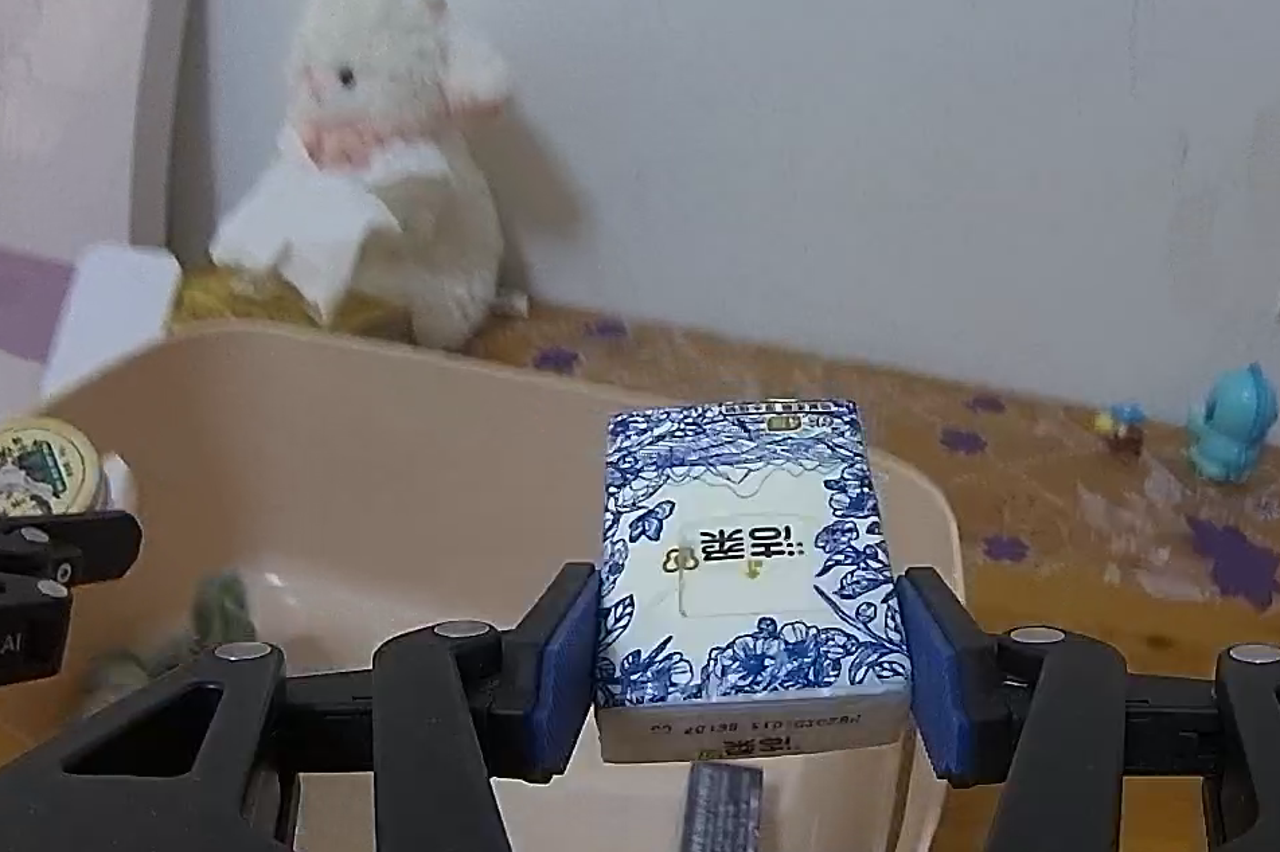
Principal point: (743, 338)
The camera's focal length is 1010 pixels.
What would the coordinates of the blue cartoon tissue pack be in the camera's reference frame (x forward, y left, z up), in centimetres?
(13.3, 0.0, -2.9)
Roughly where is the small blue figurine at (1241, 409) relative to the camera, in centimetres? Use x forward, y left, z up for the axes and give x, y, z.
(54.8, -29.1, -2.6)
